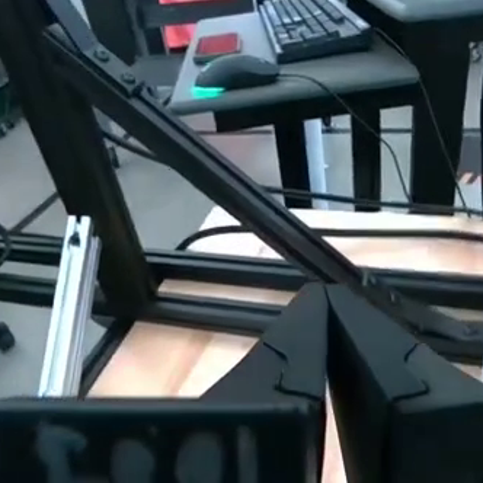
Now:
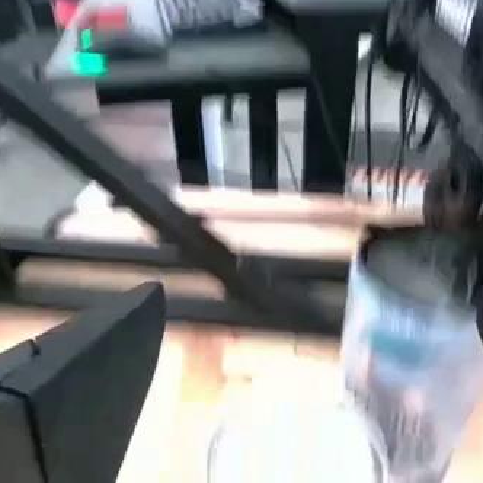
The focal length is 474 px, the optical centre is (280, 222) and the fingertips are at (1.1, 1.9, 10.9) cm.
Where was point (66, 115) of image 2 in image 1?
[202, 146]
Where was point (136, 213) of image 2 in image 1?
[261, 233]
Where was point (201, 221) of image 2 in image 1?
[323, 241]
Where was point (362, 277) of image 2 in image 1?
out of view
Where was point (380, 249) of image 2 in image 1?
out of view
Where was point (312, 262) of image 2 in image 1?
[433, 279]
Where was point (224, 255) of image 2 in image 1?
[349, 273]
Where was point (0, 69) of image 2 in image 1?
[154, 111]
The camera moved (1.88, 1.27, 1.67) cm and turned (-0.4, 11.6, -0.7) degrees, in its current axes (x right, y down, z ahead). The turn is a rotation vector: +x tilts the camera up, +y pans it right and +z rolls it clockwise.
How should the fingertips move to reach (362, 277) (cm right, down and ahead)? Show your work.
In image 1: out of view, so can't triangulate
Estimated depth ~ 16.0 cm
Right of the camera = (x - centre x) * depth / focal length = (362 - 280) * 16.0 / 474 = 2.8 cm
Down from the camera = (y - centre y) * depth / focal length = (277 - 222) * 16.0 / 474 = 1.9 cm
Offset = (right, down, depth) - fingertips = (2.8, 1.9, 16.0) - (1.1, 1.9, 10.9) = (1.7, 0.0, 5.1) cm
Between the fingers? no
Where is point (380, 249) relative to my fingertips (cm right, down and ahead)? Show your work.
In image 1: out of view, so can't triangulate
Estimated depth ~ 17.1 cm
Right of the camera = (x - centre x) * depth / focal length = (380 - 280) * 17.1 / 474 = 3.6 cm
Down from the camera = (y - centre y) * depth / focal length = (249 - 222) * 17.1 / 474 = 1.0 cm
Offset = (right, down, depth) - fingertips = (3.6, 1.0, 17.1) - (1.1, 1.9, 10.9) = (2.5, -0.9, 6.2) cm
Between the fingers? no
